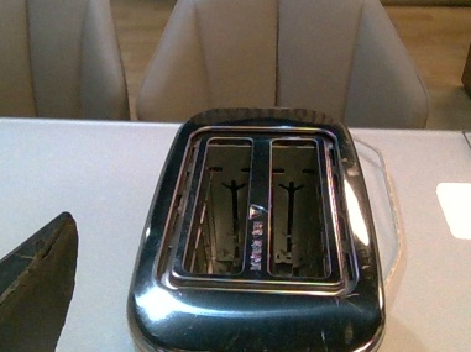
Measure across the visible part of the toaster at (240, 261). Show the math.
Real span ≈ 15.3 cm
Edges: (135, 261), (378, 261)
Span in the image = 378 - 135 = 243 px
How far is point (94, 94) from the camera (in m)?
0.933
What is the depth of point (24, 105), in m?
1.024
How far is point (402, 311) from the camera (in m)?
0.493
